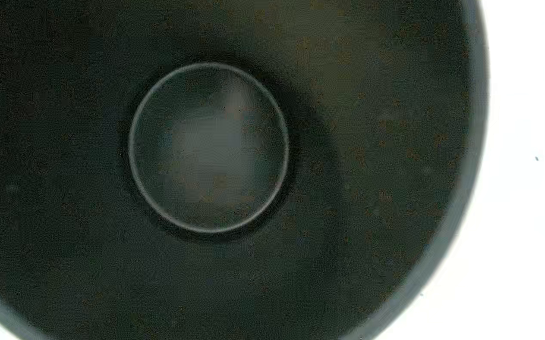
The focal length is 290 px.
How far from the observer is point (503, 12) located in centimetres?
14.5

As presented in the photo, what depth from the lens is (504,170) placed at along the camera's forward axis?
0.145m

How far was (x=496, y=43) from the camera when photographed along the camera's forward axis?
0.145 meters

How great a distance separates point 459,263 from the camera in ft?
0.476

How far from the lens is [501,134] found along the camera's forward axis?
0.477 feet

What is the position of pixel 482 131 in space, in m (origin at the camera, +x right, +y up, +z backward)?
(0.035, 0.006, -0.056)

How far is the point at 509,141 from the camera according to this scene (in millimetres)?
145

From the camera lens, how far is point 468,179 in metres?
0.054

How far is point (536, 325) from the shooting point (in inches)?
5.72

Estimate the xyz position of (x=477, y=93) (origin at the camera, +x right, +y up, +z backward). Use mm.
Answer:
(34, 12, -56)

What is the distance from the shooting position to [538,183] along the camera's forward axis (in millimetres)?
145
